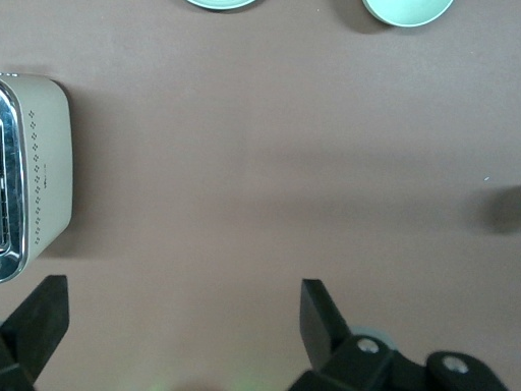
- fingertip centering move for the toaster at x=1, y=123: 0.221 meters to the left, 0.068 meters up
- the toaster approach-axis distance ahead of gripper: 0.278 meters
